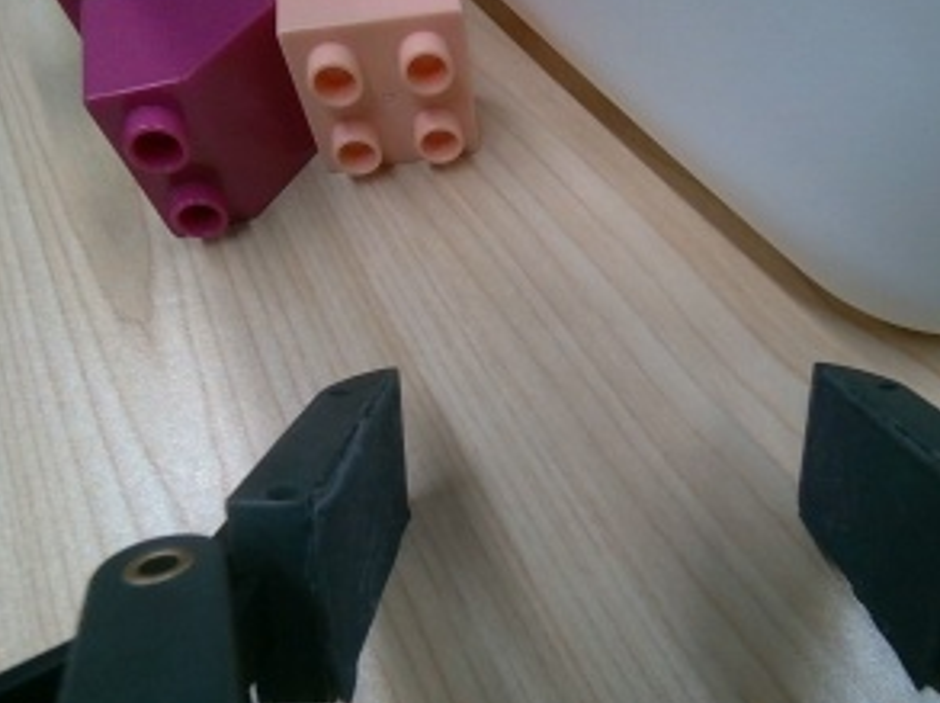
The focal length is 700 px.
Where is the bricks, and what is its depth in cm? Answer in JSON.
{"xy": [367, 75], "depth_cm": 12.4}
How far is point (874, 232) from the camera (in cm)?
10.1
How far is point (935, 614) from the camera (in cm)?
6.5
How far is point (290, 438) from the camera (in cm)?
7.1
